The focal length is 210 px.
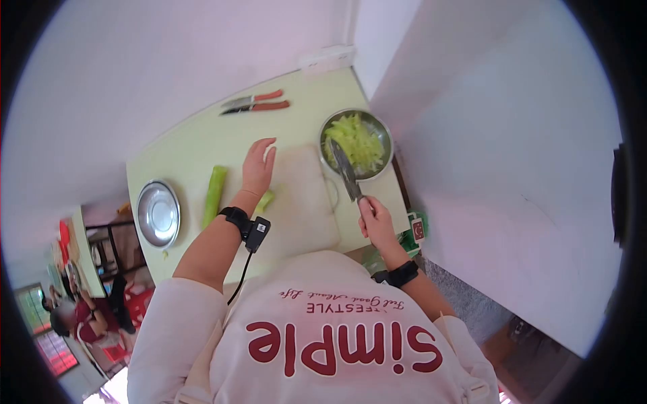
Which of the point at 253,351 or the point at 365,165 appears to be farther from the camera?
the point at 365,165

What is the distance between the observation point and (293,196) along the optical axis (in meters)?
0.56

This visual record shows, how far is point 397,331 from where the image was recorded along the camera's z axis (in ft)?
0.56

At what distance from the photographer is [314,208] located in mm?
554

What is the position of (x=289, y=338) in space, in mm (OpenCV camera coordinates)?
(-23, 148, 176)

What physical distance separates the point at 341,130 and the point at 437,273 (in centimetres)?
111.3

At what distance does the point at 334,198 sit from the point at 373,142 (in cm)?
19.4

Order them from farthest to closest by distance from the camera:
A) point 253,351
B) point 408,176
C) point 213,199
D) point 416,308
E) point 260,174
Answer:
point 408,176 → point 213,199 → point 260,174 → point 416,308 → point 253,351

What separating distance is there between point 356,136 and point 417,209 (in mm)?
702

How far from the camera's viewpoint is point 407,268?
349mm

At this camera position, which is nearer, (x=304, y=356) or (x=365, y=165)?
(x=304, y=356)

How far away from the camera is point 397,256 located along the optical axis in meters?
0.37

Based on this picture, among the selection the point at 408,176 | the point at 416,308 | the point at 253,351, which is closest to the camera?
the point at 253,351

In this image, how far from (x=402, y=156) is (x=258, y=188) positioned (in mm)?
909

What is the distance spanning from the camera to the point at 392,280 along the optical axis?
348 millimetres

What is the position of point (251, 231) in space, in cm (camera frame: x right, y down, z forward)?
(-11.6, 6.9, 38.1)

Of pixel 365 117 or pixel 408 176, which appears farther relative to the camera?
pixel 408 176

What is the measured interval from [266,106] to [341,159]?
313 mm

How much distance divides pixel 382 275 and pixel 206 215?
1.633 ft

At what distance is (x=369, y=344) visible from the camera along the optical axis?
6.82 inches

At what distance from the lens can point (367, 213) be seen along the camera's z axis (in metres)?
0.41

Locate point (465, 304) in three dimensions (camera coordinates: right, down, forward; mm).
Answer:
(1125, 802, 1036)

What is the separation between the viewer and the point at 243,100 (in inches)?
23.13
